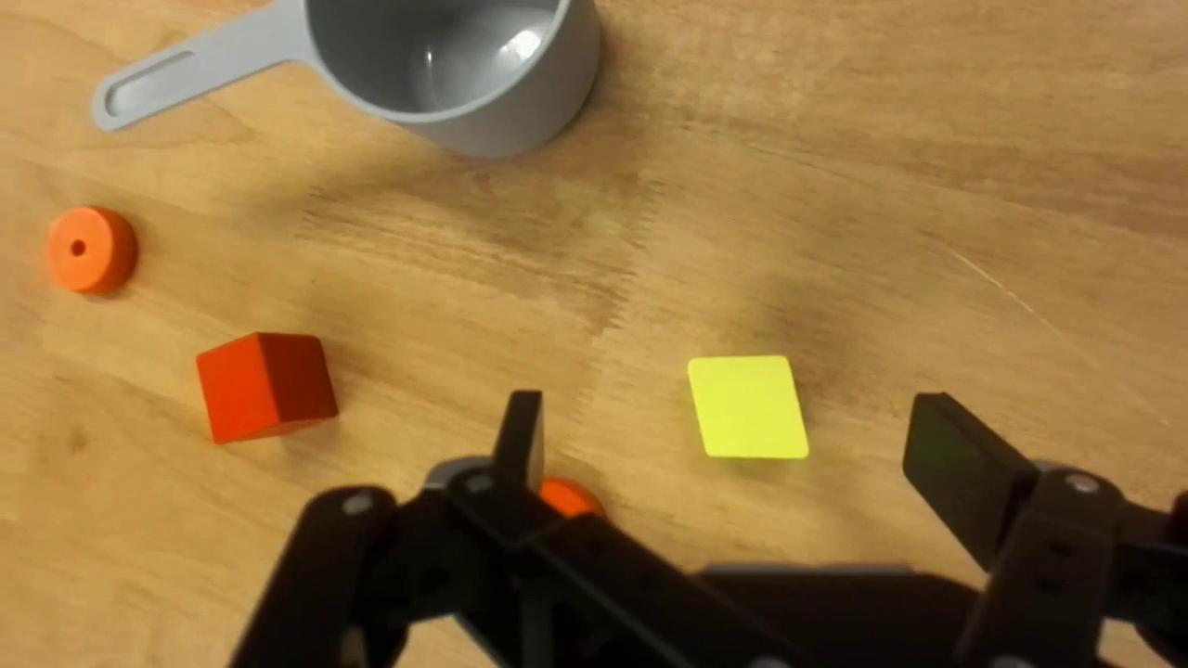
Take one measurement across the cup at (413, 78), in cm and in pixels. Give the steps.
Physical span ~ 15.9 cm
Opposite edges: (106, 78), (593, 78)
Span in pixels = 593 - 106 = 487 px
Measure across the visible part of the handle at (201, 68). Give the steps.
Physical span ~ 1.8 cm
Opposite edges: (190, 39), (210, 91)
Span in pixels = sqrt((210 - 190)**2 + (91 - 39)**2) = 56 px
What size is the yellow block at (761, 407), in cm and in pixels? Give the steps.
Physical span ~ 2.8 cm
Opposite edges: (696, 409), (799, 406)
Span in pixels = sqrt((799 - 696)**2 + (409 - 406)**2) = 103 px
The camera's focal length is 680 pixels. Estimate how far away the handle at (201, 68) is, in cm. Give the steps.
Distance = focal length * physical span / span in pixels = 680 * 1.8 / 56 = 21.9 cm
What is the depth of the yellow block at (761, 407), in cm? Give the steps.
Distance = focal length * physical span / span in pixels = 680 * 2.8 / 103 = 18.5 cm
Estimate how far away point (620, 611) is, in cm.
8.0
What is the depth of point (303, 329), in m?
0.264
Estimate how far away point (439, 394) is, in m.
0.249
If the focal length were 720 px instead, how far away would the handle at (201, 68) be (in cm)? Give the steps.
Distance = focal length * physical span / span in pixels = 720 * 1.8 / 56 = 23.1 cm
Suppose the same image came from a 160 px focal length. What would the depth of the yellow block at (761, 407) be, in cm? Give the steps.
Distance = focal length * physical span / span in pixels = 160 * 2.8 / 103 = 4.3 cm
